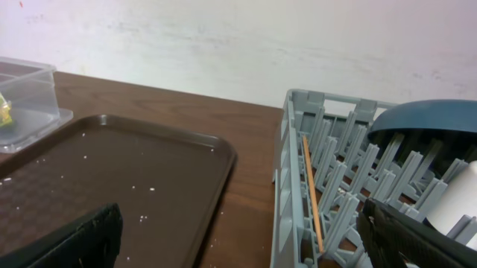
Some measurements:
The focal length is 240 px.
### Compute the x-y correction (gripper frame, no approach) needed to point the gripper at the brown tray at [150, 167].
13.3 centimeters to the left, then 13.0 centimeters down

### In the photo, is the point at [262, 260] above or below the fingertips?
below

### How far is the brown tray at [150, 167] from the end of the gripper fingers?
30.5 centimeters

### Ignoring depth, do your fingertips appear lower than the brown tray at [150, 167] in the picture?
yes

